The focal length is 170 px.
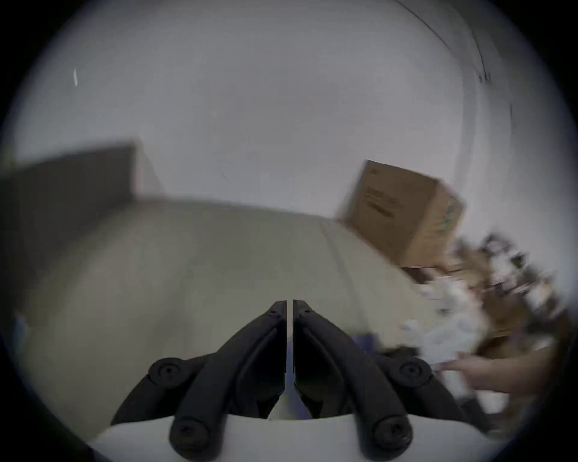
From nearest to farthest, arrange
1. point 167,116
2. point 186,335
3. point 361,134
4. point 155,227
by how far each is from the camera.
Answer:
point 186,335
point 155,227
point 167,116
point 361,134

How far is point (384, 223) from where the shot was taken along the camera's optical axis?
3.018ft

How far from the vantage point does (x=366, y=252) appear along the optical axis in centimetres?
82.3

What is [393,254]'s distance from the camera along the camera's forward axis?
32.58 inches

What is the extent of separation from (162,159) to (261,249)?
2.763ft

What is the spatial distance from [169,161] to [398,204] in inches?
53.15

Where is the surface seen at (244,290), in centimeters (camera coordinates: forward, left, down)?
(40.9, 11.4, 14.8)

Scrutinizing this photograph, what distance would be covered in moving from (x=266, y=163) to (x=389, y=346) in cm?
102.3

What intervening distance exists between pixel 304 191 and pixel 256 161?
1.169 ft

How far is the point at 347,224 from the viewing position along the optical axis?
46.87 inches

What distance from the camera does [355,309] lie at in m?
0.437

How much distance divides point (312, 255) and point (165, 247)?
0.537 meters

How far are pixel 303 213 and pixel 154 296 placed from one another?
38.52 inches

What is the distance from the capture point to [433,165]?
3.917ft

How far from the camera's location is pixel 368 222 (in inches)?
41.72

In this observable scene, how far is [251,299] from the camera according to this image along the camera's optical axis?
388 millimetres

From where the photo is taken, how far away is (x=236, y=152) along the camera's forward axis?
886 mm

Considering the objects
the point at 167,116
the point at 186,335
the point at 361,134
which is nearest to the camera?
the point at 186,335

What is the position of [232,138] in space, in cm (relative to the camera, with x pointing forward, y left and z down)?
(84.3, 32.1, -53.0)

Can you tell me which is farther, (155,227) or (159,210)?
(159,210)

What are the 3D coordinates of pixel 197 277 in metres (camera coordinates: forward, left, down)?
(0.397, 0.239, 0.120)

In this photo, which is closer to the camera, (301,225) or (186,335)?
(186,335)
